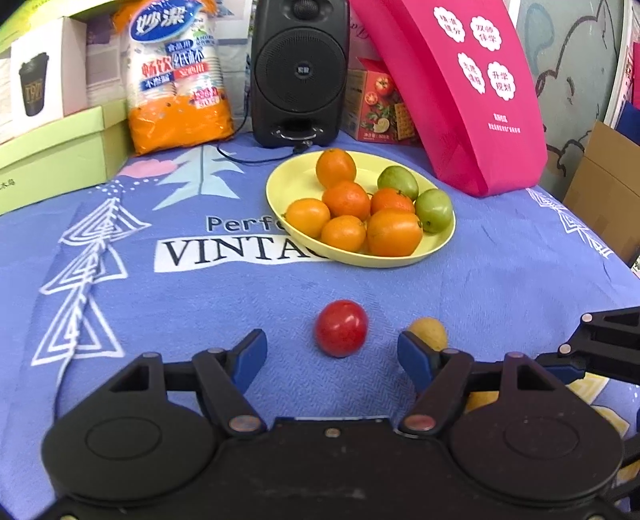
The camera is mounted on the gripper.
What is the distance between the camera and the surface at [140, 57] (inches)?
~10.1 inches
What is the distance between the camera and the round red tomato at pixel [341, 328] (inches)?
~6.0 inches
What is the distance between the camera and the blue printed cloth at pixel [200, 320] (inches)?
~6.5 inches
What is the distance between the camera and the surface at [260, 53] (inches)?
~11.4 inches
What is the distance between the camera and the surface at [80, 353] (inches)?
~5.0 inches
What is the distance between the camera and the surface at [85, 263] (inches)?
~7.0 inches
